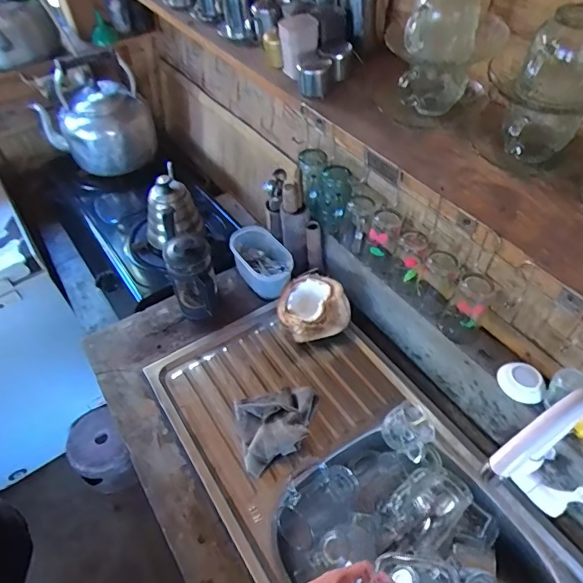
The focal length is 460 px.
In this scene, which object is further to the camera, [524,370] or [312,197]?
[312,197]

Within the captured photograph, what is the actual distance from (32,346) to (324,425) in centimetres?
97.2

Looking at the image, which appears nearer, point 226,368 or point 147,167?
point 226,368

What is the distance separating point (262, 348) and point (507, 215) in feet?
1.920

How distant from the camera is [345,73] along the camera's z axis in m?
0.692

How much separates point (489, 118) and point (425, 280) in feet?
0.973

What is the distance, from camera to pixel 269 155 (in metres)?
1.247

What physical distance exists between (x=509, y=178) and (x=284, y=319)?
48.3 centimetres

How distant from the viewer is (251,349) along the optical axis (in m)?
0.942

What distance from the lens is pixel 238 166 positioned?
1.368m

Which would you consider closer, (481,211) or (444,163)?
(481,211)

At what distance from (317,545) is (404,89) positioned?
0.661m

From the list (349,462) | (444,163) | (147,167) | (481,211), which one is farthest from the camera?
(147,167)

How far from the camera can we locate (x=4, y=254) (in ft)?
3.872

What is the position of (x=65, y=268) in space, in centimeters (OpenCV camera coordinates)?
(-64.4, -6.4, 129.7)

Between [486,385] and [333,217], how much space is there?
1.381 ft

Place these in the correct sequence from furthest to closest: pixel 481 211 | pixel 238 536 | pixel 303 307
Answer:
pixel 303 307 → pixel 238 536 → pixel 481 211

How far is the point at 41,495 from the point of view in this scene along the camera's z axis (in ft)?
5.238

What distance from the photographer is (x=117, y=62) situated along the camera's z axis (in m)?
1.255

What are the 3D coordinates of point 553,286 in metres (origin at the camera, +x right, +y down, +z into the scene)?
(0.256, -0.005, 0.444)

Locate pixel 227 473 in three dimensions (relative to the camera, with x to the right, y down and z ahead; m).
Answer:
(-0.105, 0.302, 0.754)

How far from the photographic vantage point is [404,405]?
0.771 meters

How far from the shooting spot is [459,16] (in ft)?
1.682
